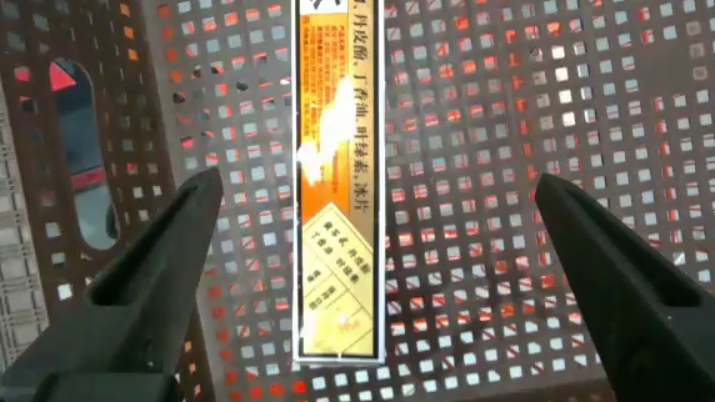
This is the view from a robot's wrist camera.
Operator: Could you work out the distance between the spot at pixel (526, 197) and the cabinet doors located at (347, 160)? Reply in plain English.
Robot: I'd need a view that shows the cabinet doors, and this one doesn't.
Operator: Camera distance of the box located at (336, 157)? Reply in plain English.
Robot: About 15.2 centimetres.
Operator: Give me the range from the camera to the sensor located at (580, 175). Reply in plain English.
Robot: I can't tell, because I don't see any sensor.
